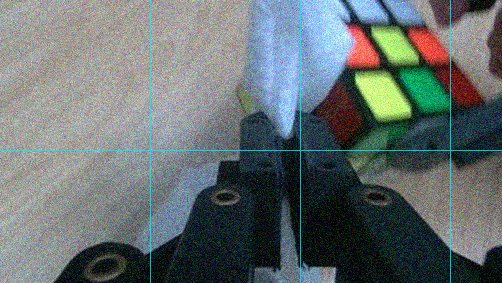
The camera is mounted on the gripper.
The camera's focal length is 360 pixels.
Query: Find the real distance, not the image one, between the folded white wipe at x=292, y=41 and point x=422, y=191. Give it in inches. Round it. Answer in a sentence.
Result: In the real scene, the folded white wipe at x=292, y=41 and point x=422, y=191 are separated by 7 inches, point to point.
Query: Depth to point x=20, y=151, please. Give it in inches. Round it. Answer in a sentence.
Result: Judging by eye, point x=20, y=151 is 8 inches from the camera.
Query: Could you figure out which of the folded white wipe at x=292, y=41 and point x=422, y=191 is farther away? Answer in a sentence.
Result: Of the pair the folded white wipe at x=292, y=41 and point x=422, y=191, the one farther out is point x=422, y=191.
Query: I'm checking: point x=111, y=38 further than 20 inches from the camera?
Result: No.
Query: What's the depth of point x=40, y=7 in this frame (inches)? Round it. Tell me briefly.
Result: The depth of point x=40, y=7 is 10 inches.
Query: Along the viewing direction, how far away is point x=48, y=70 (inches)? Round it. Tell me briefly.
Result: The camera is separated from point x=48, y=70 by 9 inches.
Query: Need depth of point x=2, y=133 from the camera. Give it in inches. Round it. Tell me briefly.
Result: The depth of point x=2, y=133 is 8 inches.
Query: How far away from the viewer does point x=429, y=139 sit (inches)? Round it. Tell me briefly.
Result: The image puts point x=429, y=139 at a depth of 4 inches.
